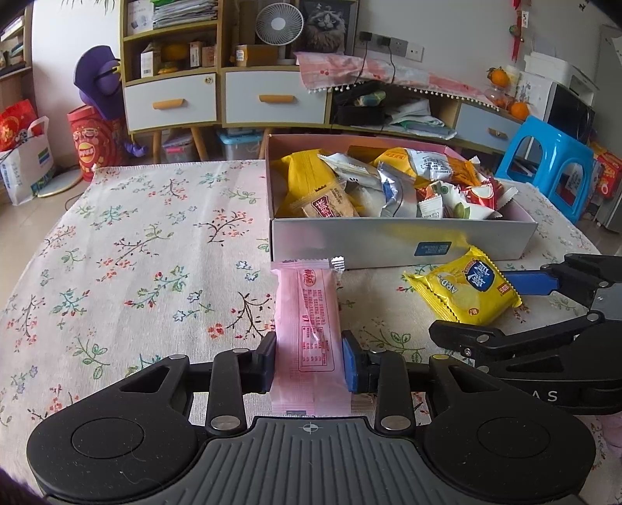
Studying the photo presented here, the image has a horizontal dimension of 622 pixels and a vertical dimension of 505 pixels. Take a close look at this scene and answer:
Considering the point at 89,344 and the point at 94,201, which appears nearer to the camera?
the point at 89,344

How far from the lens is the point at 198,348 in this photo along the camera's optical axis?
6.29 inches

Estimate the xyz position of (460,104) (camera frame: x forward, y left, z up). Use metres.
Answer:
(0.924, -0.597, 0.662)

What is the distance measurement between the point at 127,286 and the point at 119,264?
31mm

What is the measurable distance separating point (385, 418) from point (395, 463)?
1.6cm

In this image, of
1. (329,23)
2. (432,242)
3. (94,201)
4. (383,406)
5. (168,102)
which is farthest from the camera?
(329,23)

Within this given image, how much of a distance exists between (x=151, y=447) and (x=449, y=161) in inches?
11.68

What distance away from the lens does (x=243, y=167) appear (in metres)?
0.347

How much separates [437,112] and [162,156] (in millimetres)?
1181

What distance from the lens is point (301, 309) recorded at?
0.149 meters

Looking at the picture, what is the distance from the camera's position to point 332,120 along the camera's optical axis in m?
0.974

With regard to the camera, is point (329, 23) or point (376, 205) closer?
point (376, 205)

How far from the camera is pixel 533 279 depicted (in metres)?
0.166

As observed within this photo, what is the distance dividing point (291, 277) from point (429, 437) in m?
0.124

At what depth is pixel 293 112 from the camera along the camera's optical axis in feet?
3.054

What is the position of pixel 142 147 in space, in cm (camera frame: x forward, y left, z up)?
(90.4, 65.1, 46.1)

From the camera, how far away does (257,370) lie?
97 millimetres

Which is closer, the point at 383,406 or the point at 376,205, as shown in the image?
the point at 383,406

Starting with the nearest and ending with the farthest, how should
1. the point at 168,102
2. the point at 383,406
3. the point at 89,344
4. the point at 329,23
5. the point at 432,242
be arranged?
the point at 383,406, the point at 89,344, the point at 432,242, the point at 168,102, the point at 329,23

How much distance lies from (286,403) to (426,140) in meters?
1.194

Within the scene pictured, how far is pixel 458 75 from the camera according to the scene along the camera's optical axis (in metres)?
1.052

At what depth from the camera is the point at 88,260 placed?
20.5 cm

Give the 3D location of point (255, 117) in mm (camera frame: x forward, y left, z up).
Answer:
(927, 204, 538)
